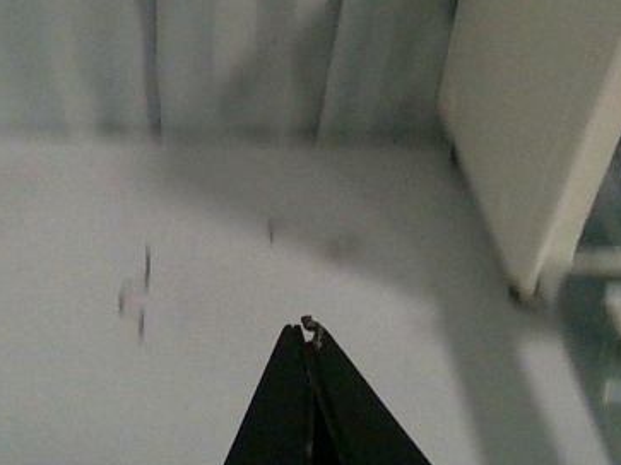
distance camera to the spot at (7, 315) (mm):
373
the spot at (565, 320)/the spot at (250, 69) farther from lens:
spot at (250, 69)
which nearer the spot at (103, 294) or the spot at (33, 168):
spot at (103, 294)
the spot at (100, 211) distance to camera (mm):
447
the spot at (291, 248) distance to camera (mm):
442
distance the spot at (565, 320) to the spot at (7, 315) (mm):
301
the spot at (100, 211) / the spot at (291, 248) distance (mm):
131
the spot at (250, 69) distance from the spot at (103, 294) (mm):
196
